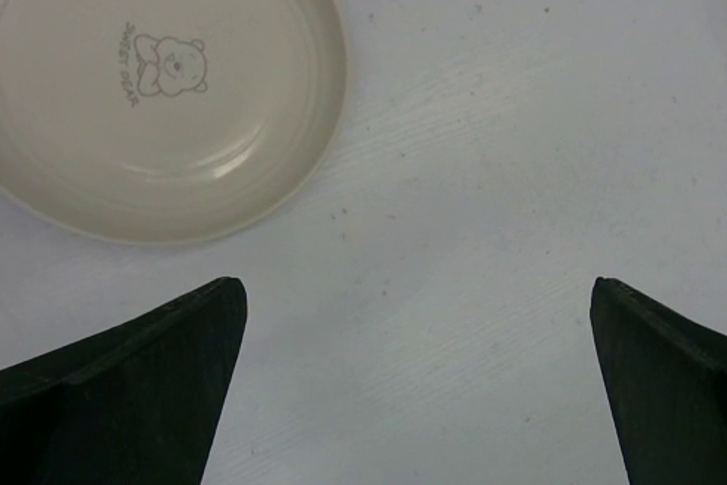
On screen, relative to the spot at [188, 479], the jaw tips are higher.
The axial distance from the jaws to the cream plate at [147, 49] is 0.203m.
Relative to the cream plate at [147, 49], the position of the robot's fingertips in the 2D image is lower.
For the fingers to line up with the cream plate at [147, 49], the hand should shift 0.160m to the left.
